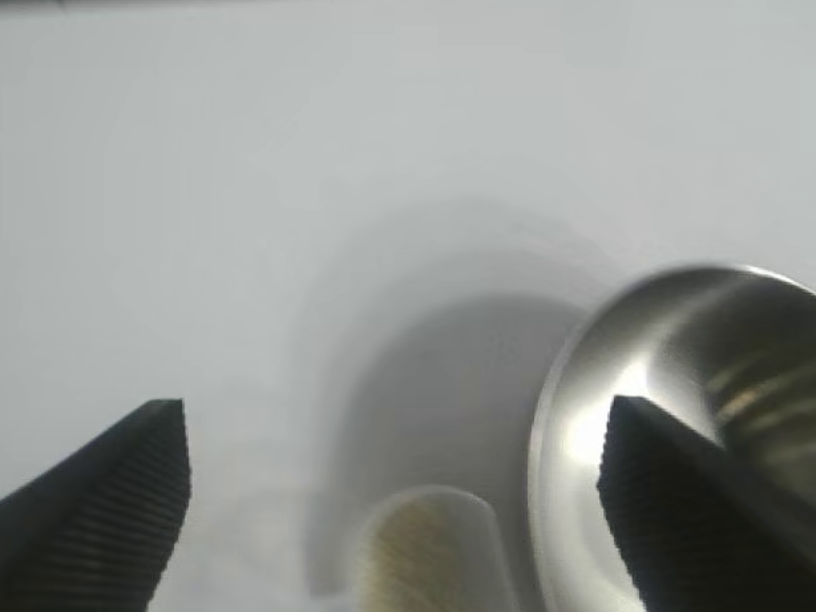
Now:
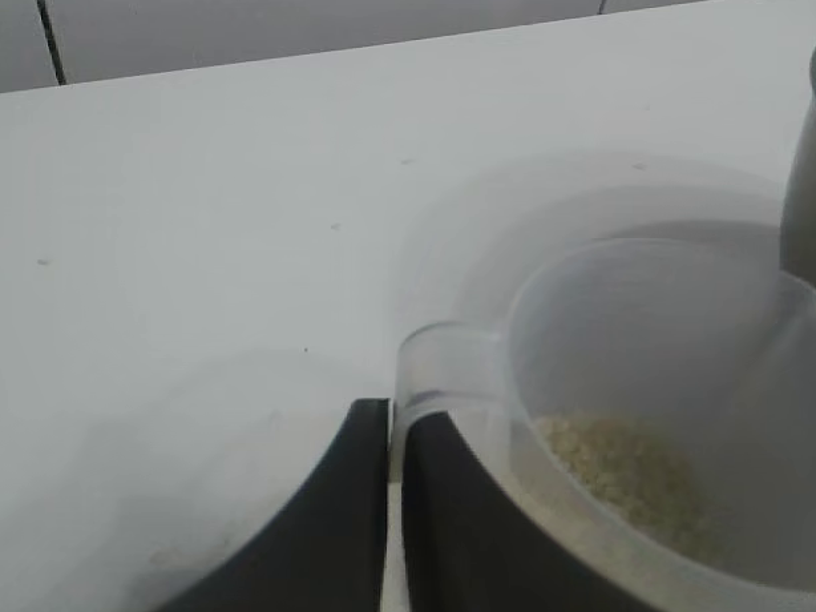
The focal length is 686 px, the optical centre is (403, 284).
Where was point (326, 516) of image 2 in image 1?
on the gripper
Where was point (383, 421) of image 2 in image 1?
on the gripper
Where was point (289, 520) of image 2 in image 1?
on the gripper
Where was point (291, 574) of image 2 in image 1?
on the gripper
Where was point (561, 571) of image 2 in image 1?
on the gripper
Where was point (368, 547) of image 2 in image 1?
on the gripper
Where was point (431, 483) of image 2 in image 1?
on the gripper
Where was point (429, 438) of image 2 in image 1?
on the gripper
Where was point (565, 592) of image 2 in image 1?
on the gripper
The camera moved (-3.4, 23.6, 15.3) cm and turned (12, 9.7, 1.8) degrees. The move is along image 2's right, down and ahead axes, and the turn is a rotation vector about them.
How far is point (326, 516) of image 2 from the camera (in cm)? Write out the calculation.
Match in image 1: it moves with the camera, so can't triangulate
Depth by eye ~ 8.1 cm
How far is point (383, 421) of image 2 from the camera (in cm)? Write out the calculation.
Match in image 1: it moves with the camera, so can't triangulate
Depth by eye ~ 10.8 cm
